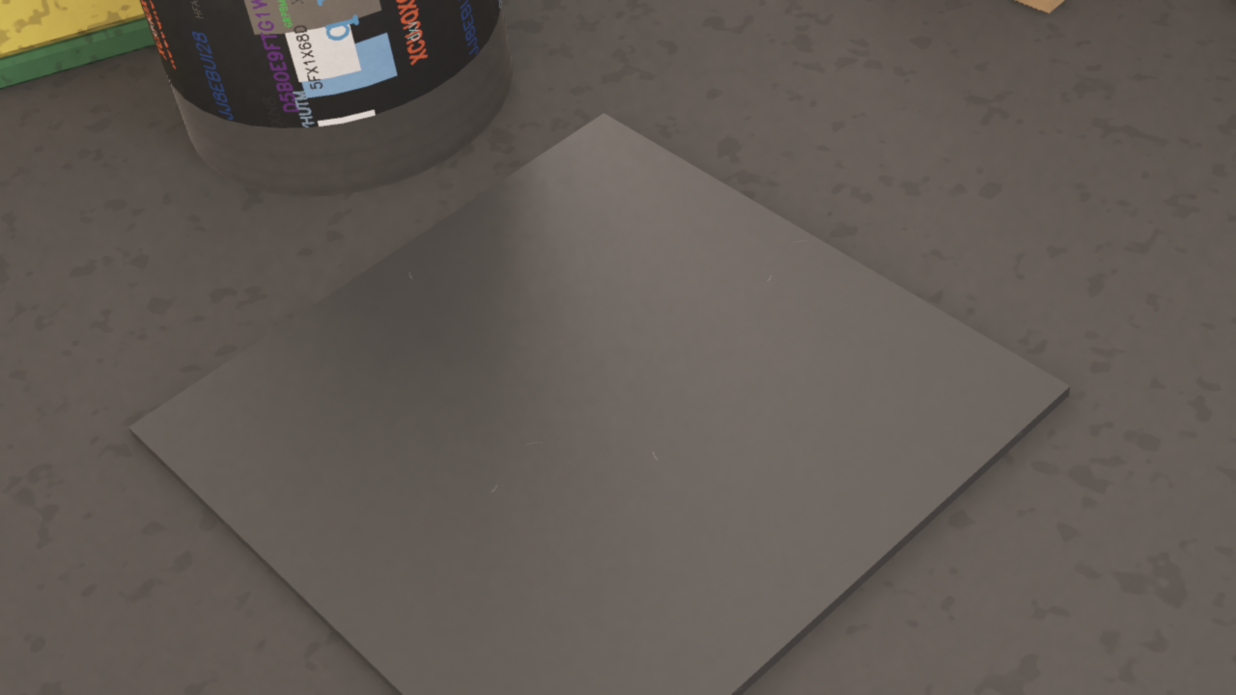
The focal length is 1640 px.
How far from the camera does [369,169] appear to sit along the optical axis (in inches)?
10.97

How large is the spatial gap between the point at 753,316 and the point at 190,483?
0.09 metres

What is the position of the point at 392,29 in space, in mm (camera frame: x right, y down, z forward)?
(-36, -51, 263)

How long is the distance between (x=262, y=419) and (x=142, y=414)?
0.02 meters

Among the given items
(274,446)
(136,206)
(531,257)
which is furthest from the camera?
(136,206)

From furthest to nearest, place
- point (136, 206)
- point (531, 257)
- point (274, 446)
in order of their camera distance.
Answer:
point (136, 206) > point (531, 257) > point (274, 446)

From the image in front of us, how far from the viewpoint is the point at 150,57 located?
316mm

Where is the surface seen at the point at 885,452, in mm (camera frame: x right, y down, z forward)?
(37, 15, 227)

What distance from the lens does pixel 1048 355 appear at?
9.44 inches

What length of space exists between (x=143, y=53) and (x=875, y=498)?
0.18 m

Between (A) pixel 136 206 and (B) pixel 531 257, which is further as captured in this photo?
(A) pixel 136 206

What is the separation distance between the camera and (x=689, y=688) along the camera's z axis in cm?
20.4

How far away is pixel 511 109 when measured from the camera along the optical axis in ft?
0.96

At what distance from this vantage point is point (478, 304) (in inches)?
10.08

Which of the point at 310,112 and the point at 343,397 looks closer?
the point at 343,397

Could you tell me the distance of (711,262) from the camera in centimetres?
25.8

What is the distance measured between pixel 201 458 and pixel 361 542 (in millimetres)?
31

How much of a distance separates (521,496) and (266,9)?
88mm

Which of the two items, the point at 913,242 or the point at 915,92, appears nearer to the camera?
the point at 913,242

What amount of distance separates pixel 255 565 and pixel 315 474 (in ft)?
0.05

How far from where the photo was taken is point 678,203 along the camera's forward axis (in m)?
0.27

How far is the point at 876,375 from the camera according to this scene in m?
0.24

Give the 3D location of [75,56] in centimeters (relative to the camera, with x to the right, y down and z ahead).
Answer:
(-10.4, -5.6, 31.3)
